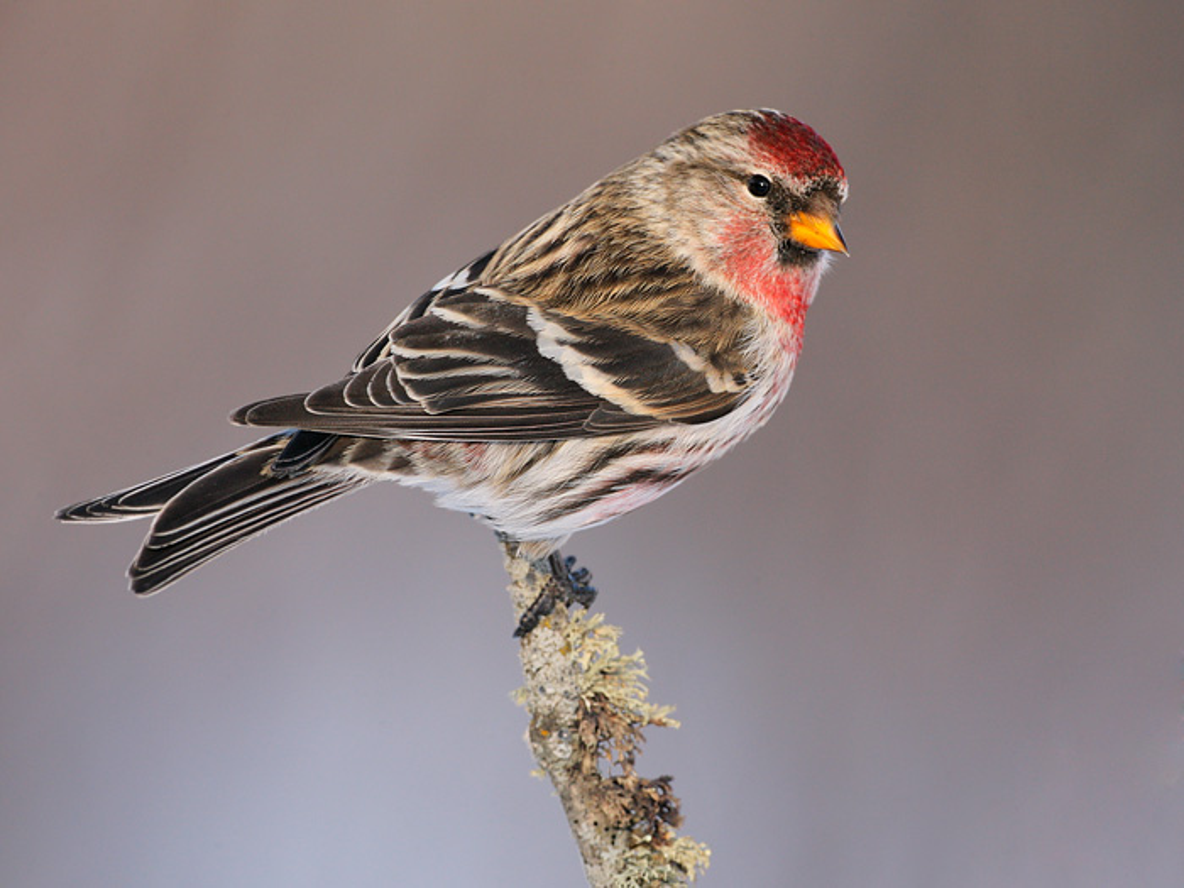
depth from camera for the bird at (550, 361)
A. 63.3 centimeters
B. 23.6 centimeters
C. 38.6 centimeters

B. 23.6 centimeters

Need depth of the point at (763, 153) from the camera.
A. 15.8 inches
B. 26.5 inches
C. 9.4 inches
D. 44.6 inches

C. 9.4 inches

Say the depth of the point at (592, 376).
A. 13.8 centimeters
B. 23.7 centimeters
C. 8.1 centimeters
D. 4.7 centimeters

B. 23.7 centimeters

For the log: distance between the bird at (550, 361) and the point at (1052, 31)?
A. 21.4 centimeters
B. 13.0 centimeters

B. 13.0 centimeters

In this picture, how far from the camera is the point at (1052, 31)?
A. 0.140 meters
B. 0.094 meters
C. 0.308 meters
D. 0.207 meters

C. 0.308 meters

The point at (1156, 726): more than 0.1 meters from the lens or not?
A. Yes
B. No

A. Yes

